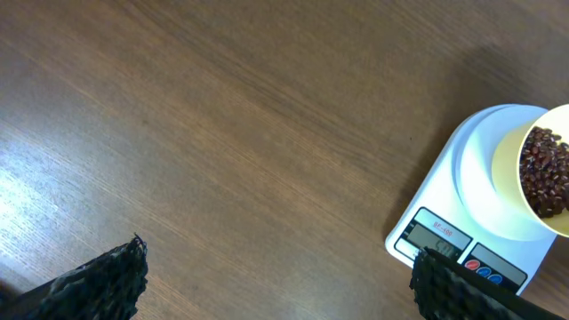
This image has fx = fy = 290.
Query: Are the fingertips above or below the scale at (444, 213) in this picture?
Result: below
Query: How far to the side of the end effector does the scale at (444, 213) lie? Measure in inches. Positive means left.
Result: -6.8
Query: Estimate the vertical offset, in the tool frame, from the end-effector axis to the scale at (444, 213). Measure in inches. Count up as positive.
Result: -4.5
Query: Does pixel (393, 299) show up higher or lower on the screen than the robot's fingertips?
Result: lower
